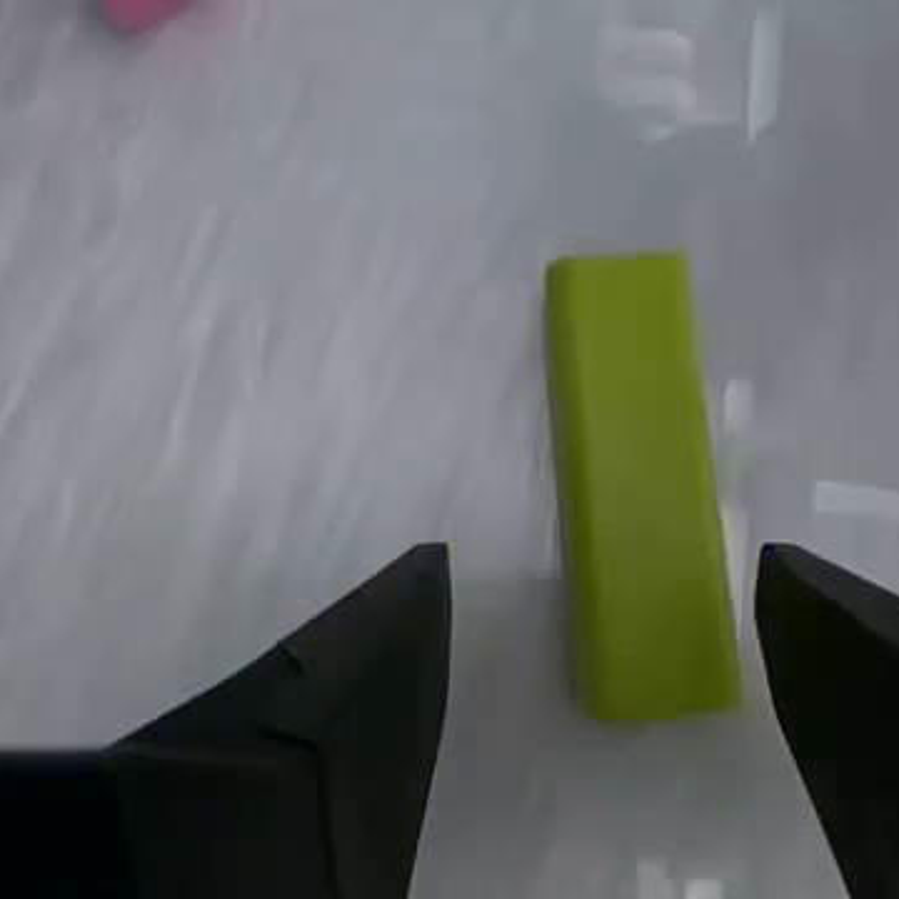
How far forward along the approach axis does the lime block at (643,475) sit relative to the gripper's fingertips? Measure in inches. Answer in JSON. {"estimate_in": 1.2}
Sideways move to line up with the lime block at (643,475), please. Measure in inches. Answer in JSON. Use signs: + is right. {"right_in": 0.4}
